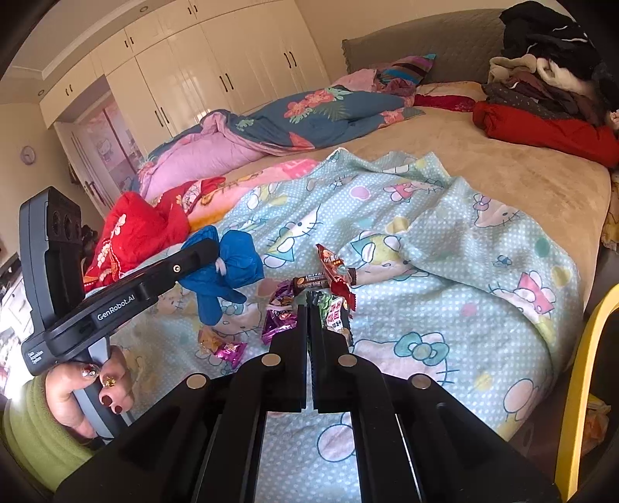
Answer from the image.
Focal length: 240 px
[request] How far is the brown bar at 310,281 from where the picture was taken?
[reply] roughly 27.0 centimetres
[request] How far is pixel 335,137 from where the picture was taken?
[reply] roughly 77.2 centimetres
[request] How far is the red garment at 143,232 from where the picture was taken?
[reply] roughly 51.2 centimetres
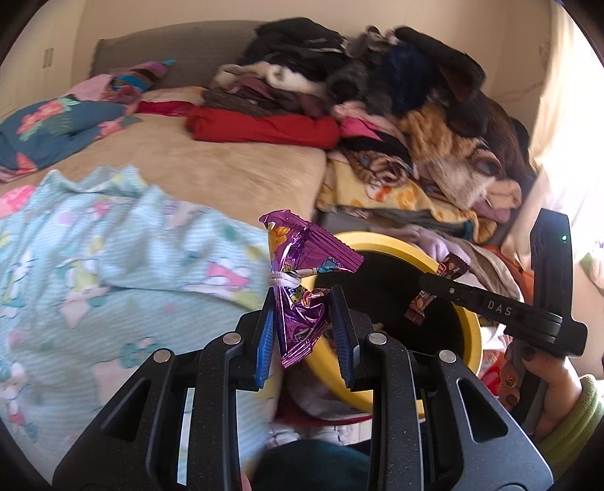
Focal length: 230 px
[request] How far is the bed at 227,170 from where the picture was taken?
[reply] roughly 49.8 centimetres
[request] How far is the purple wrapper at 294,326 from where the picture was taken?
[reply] roughly 10.2 centimetres
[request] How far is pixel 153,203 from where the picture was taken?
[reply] roughly 30.6 centimetres
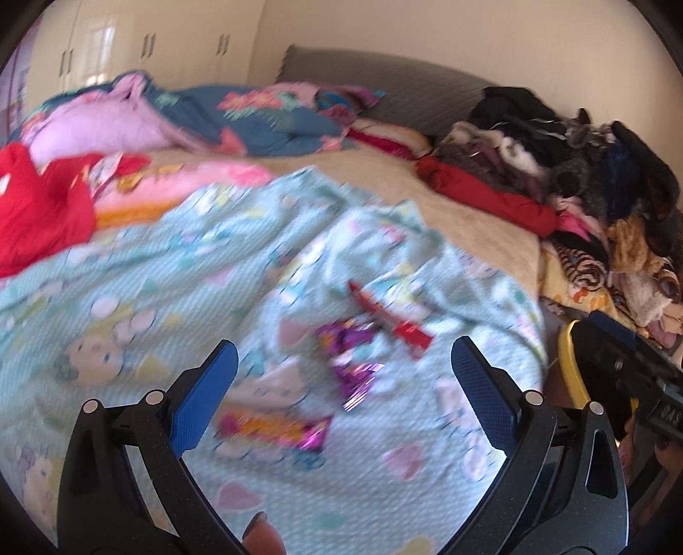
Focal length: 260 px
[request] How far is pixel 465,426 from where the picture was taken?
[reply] roughly 18.8 centimetres
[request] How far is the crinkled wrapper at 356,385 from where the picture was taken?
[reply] roughly 19.7 centimetres
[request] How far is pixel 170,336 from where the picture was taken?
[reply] roughly 20.1 centimetres
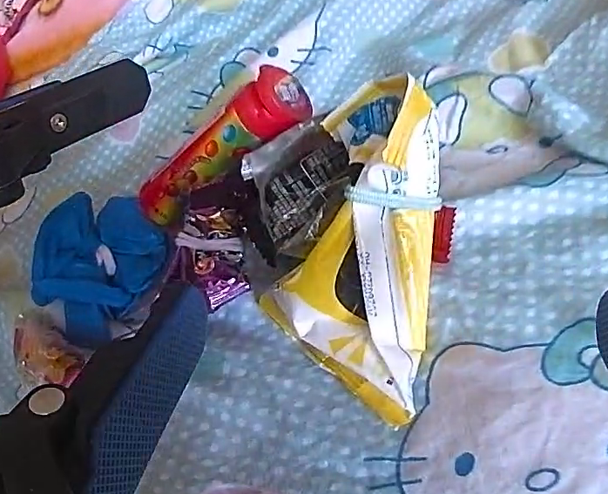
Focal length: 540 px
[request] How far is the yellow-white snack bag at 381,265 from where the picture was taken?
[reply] roughly 17.4 centimetres
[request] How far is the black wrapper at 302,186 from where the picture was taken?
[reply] roughly 19.9 centimetres
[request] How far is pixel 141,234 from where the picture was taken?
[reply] roughly 24.0 centimetres
